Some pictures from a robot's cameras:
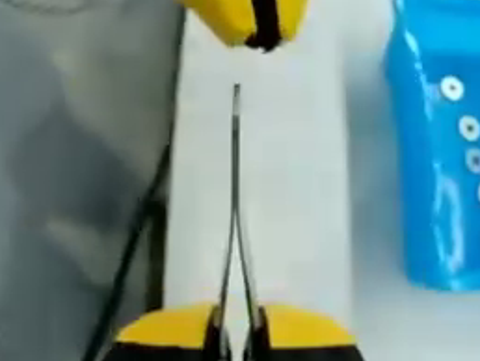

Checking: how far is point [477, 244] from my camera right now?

~199 millimeters

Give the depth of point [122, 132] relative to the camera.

~249 millimeters

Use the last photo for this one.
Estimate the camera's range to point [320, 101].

~235 millimeters

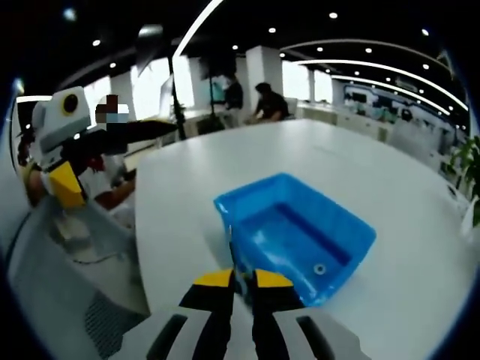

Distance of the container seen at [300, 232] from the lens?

~203 millimeters

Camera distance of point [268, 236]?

~205 millimeters

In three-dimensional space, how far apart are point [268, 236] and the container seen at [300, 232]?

~45 millimeters

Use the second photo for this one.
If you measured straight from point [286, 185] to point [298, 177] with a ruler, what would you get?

~112 millimeters

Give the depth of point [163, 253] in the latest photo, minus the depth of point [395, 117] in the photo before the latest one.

-39 millimeters

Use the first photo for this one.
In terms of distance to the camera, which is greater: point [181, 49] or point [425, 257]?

Point [181, 49]

